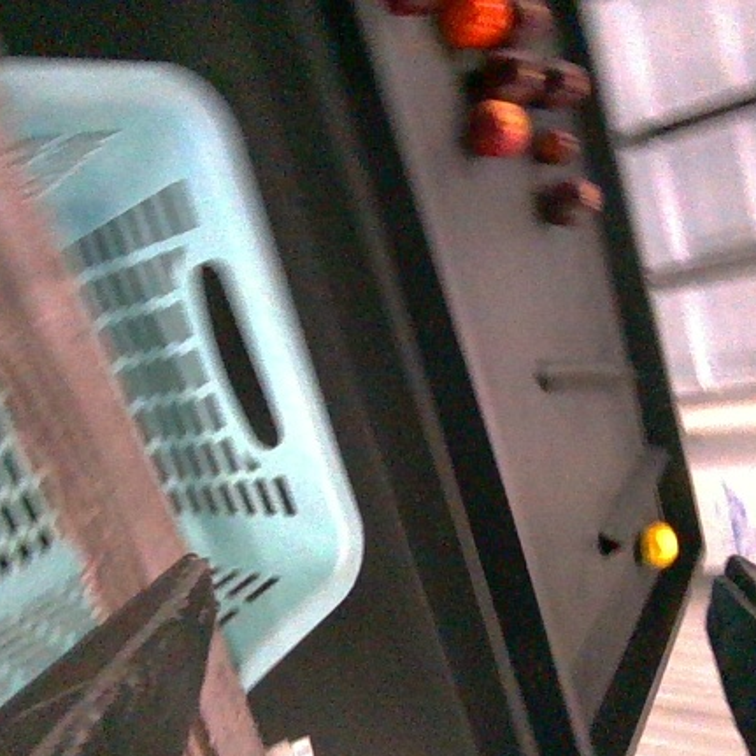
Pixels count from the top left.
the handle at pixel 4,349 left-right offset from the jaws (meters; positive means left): +0.098
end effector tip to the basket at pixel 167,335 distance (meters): 0.348
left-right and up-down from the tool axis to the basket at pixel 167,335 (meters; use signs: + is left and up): (+0.142, -0.088)
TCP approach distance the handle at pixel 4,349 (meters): 0.069
